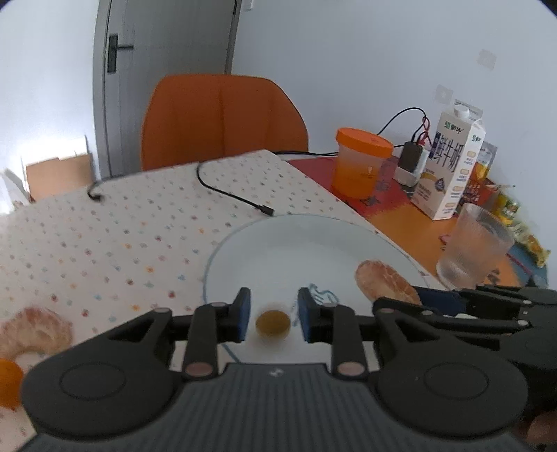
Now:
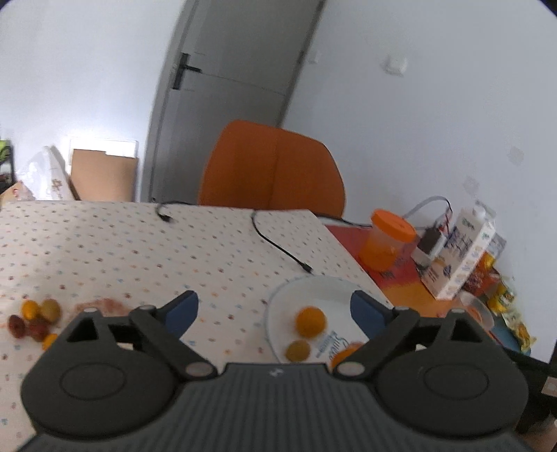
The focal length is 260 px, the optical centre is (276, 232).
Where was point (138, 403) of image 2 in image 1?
on the gripper
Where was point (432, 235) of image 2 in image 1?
[412, 150]
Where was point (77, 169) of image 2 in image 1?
[34, 184]
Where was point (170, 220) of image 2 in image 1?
[101, 198]
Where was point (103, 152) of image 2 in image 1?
[55, 158]
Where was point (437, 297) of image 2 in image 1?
[434, 218]
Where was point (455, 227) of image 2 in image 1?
[438, 133]
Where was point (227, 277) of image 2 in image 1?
[167, 244]
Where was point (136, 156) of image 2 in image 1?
[88, 152]
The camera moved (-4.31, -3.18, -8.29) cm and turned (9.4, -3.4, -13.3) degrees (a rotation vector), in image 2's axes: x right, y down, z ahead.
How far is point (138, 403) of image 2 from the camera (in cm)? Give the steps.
Same point in image 1: it moves with the camera, so can't triangulate
Depth ≈ 4.2 cm
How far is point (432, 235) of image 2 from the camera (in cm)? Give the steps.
Same point in image 1: (412, 150)
Lens distortion: too large to triangulate
Depth ≈ 59.6 cm
